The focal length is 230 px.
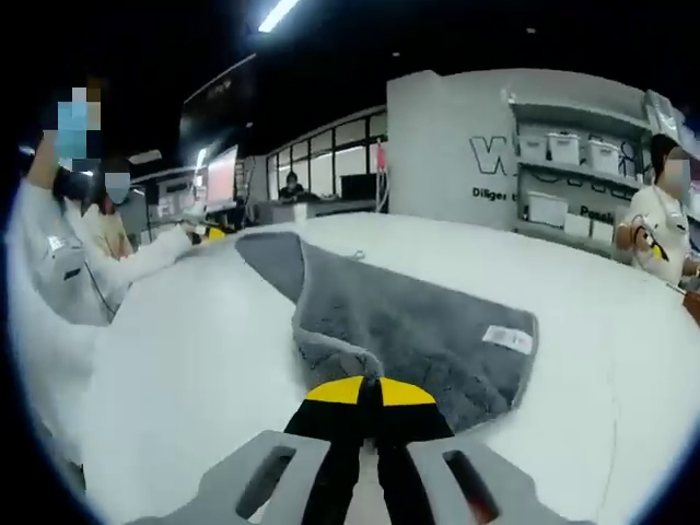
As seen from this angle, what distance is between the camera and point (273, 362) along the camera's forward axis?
189 mm

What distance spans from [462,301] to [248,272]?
379 millimetres

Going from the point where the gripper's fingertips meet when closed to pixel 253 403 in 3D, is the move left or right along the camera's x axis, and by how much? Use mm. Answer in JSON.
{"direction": "left", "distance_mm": 94}

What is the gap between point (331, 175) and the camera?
187.90 inches

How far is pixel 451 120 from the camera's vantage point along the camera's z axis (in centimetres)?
219.5

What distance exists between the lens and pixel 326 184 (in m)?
4.99

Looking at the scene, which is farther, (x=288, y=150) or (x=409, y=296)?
(x=288, y=150)

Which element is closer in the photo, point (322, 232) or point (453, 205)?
point (322, 232)

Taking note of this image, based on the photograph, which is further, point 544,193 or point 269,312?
point 544,193

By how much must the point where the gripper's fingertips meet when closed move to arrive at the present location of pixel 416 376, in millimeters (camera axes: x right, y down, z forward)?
(28, 21, 26)

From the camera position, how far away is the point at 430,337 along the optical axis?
0.633ft

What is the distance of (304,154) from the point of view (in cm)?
523.3

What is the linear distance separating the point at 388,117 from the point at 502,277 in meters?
3.11

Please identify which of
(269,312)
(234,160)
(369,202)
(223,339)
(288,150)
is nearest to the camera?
(223,339)

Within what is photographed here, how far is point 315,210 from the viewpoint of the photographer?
265.1cm

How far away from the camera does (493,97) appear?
1.73 m

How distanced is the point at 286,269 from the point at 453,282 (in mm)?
292

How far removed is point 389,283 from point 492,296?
6.13 inches

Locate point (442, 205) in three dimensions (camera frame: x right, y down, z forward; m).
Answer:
(0.998, -0.838, 2.670)

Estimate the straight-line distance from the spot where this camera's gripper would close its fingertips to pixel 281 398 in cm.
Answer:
8.5

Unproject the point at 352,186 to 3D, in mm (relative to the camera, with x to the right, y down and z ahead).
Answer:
(-173, -1625, 4159)

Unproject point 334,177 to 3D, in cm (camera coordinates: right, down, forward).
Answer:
(-60.7, -207.8, 475.2)

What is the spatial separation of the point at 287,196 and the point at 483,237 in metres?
3.21

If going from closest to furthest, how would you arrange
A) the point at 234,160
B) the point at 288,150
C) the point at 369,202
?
the point at 234,160 < the point at 369,202 < the point at 288,150

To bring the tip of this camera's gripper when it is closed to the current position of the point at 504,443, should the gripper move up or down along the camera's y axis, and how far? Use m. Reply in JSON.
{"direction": "down", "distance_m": 0.055}

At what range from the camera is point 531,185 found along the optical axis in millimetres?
1822

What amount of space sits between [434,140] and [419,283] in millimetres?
2777
